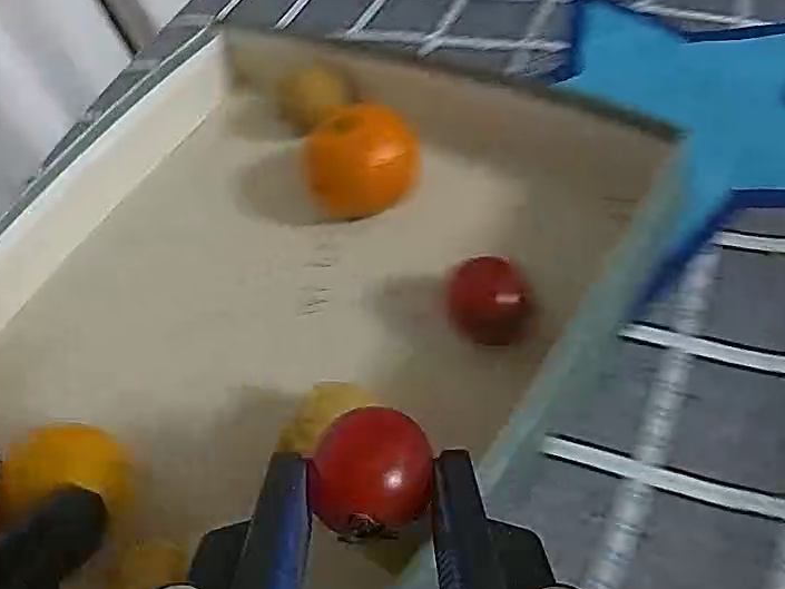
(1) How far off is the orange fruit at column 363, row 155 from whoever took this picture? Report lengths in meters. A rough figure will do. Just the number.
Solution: 0.20
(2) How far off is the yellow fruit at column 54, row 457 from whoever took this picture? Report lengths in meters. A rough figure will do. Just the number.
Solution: 0.16
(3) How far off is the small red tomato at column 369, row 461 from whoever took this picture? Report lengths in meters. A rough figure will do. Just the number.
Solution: 0.11
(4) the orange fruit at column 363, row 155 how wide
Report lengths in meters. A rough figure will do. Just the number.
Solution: 0.04
